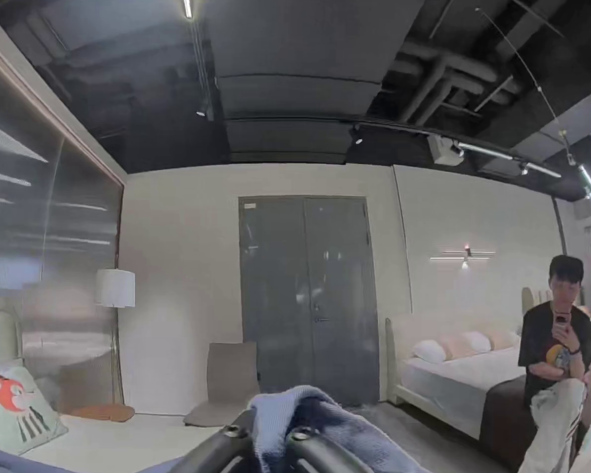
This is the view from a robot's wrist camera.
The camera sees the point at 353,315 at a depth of 9.4 feet.
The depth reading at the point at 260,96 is 7.3 feet.
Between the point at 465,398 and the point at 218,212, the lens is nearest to the point at 465,398.
